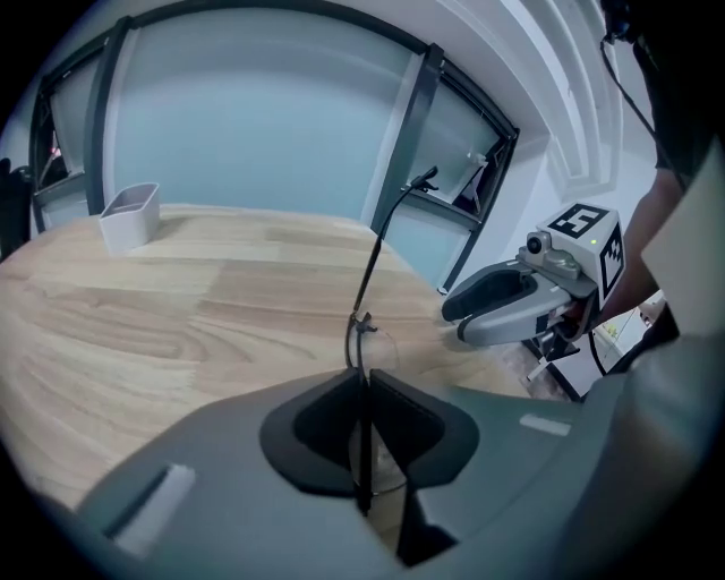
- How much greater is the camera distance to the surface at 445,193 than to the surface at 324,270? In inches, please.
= 39.1
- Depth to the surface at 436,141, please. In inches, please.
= 35.5
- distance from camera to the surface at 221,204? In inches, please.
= 26.5
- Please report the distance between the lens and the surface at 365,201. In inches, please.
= 37.4
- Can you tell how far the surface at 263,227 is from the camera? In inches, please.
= 12.7
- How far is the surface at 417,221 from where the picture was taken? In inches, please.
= 43.4
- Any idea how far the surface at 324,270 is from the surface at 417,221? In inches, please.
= 41.4
